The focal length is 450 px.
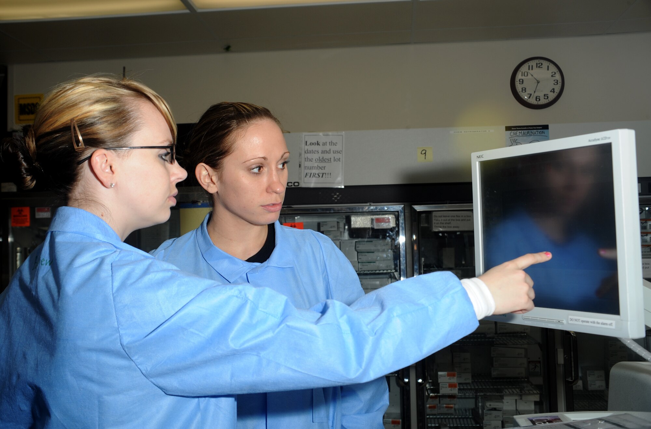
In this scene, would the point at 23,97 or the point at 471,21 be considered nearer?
the point at 471,21

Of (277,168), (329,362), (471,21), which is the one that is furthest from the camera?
(471,21)

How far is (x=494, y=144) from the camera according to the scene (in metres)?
3.25

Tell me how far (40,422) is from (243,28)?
294 centimetres

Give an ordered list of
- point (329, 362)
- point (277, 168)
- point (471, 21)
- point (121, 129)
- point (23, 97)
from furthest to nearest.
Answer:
point (23, 97)
point (471, 21)
point (277, 168)
point (121, 129)
point (329, 362)

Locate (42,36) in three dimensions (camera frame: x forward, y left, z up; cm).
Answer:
(328, 207, 130)

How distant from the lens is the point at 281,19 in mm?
3053

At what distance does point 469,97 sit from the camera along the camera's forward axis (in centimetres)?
344

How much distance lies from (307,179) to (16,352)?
8.35 ft

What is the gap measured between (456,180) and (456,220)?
296 millimetres

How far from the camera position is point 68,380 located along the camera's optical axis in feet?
2.46

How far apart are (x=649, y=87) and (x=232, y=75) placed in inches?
126

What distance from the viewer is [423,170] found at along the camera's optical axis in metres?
3.21

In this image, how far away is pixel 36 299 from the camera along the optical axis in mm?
812

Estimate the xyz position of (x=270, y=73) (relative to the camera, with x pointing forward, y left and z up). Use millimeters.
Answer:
(3596, 438, 1132)

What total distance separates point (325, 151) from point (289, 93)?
2.17 feet

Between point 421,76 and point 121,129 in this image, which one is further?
point 421,76

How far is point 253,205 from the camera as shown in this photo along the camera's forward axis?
1.41 meters

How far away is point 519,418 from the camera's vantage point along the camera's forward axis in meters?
1.26

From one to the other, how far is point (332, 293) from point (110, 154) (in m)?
0.84

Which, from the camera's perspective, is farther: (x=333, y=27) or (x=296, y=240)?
(x=333, y=27)

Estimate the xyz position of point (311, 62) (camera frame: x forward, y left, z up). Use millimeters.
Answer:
(3568, 116, 1217)

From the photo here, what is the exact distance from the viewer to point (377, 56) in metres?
3.51
